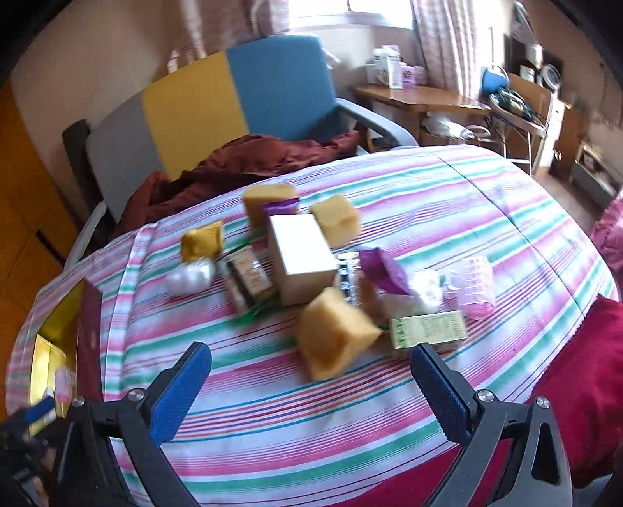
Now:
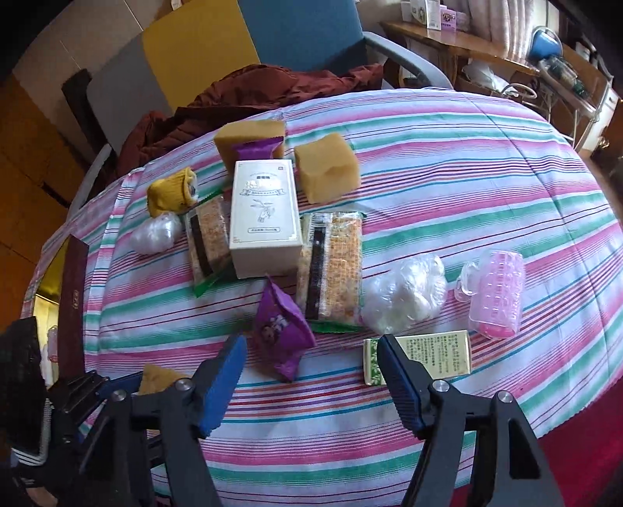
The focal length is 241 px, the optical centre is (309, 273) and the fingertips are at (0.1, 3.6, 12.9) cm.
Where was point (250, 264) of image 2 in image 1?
[296, 293]
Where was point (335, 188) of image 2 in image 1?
[345, 235]
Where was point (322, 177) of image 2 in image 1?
[337, 226]
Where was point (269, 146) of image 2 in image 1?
[291, 205]
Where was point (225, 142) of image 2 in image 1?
[251, 201]
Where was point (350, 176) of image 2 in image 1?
[355, 225]
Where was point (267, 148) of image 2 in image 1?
[289, 207]
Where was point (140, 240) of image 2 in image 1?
[178, 281]
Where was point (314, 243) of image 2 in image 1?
[340, 275]
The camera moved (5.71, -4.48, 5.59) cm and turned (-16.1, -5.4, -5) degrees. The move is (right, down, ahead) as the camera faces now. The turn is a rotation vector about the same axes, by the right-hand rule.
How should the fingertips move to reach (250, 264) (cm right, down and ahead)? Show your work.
Match in image 1: (296, 293)
Lens distortion: small
Without the rotation = (296, 293) rotated by (16.1, 5.4, 5) degrees = (320, 224)
Disparity in x = 320 - 250 = 70 px
Pixels from centre = 320 - 309 = 11 px
Depth = (focal length * move right - pixels from centre * move ahead) / disparity = (241 * 5.71 - 11 * 5.59) / 70 = (1376.11 - 61.49) / 70 = 1314.62 / 70 = 18.8 cm
Right of the camera = (x - centre x) * depth / focal length = (250 - 309) * 18.8 / 241 = -4.6 cm
Down from the camera = (y - centre y) * depth / focal length = (264 - 273) * 18.8 / 241 = -0.7 cm
From the fingertips = (right, down, depth) - fingertips = (-4.6, -0.7, 18.8) - (0.1, 3.6, 12.9) = (-4.7, -4.3, 5.9) cm
Between the fingers? no
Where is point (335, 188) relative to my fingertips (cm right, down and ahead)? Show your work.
Match in image 1: (345, 235)
Lens distortion: small
Without the rotation = (345, 235) rotated by (16.1, 5.4, 5) degrees = (380, 164)
Disparity in x = 380 - 335 = 45 px
Pixels from centre = 380 - 309 = 71 px
Depth = (focal length * move right - pixels from centre * move ahead) / disparity = (241 * 5.71 - 71 * 5.59) / 45 = (1376.11 - 396.89) / 45 = 979.22 / 45 = 21.8 cm
Right of the camera ~ 2.4 cm
Down from the camera ~ -8.1 cm
From the fingertips = (right, down, depth) - fingertips = (2.4, -8.1, 21.8) - (0.1, 3.6, 12.9) = (2.3, -11.7, 8.9) cm
Between the fingers? no
